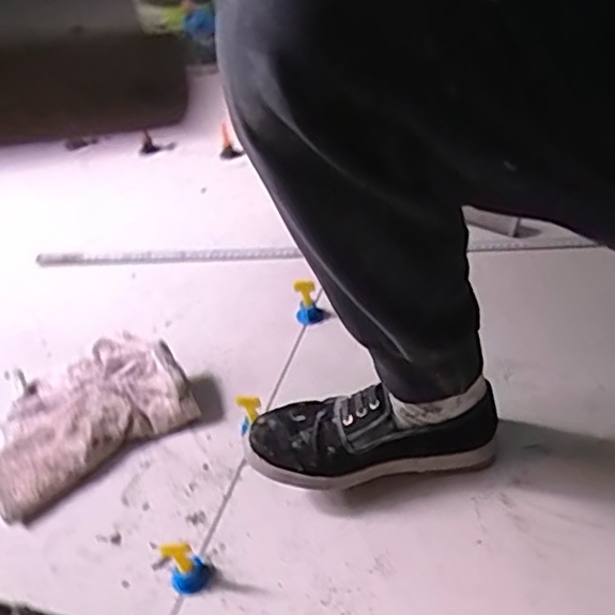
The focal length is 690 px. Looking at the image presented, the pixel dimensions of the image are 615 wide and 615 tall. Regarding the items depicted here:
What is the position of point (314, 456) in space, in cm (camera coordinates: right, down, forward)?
(0.8, 13.7, 60.5)

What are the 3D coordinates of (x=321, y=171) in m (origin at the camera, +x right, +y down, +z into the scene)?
(0.009, -0.071, 0.394)

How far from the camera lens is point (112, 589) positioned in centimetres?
59.9

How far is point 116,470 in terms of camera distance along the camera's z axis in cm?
70.1

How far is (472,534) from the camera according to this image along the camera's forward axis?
0.59m

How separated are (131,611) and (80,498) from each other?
14.3 cm

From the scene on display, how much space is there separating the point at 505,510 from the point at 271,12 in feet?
1.52

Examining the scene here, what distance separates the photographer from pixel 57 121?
0.744ft

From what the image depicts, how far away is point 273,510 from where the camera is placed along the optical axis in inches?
25.23

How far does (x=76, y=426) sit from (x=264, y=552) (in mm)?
246

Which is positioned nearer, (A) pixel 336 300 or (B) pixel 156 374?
(A) pixel 336 300

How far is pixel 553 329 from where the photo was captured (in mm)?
735

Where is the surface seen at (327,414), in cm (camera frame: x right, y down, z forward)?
(2.0, 10.3, 62.6)

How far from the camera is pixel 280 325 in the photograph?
2.777 feet

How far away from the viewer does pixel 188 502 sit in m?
0.66

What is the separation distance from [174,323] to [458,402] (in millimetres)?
409

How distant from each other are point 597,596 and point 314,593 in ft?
0.78

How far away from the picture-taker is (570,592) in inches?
21.27

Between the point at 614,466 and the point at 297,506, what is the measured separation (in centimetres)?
30.4
